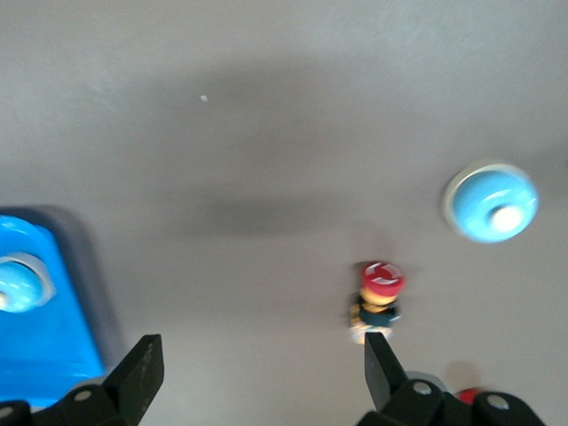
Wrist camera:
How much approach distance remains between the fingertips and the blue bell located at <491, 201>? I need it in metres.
0.098

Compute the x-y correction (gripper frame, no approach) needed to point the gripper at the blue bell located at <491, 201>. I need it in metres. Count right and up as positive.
0.166, 0.058

